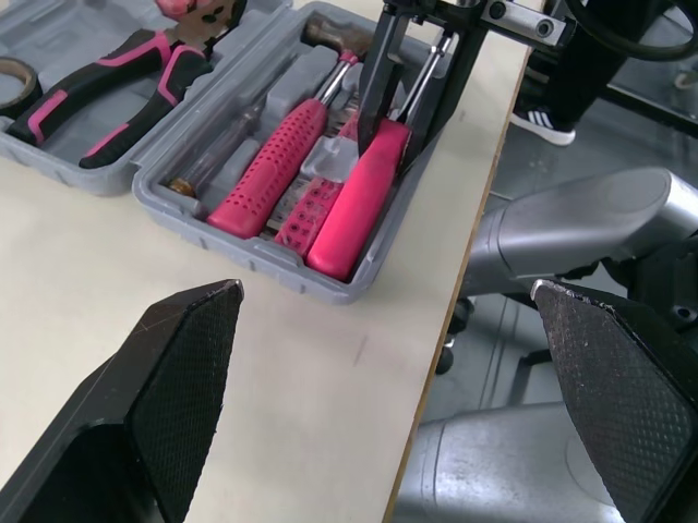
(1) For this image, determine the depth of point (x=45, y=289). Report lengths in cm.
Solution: around 18.1 centimeters
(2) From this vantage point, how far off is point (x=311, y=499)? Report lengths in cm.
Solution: around 16.3 centimeters
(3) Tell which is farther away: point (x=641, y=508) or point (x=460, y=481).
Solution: point (x=460, y=481)
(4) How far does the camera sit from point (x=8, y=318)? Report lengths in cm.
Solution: around 17.3 centimeters
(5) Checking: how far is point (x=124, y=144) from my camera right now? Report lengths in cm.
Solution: around 21.1 centimeters
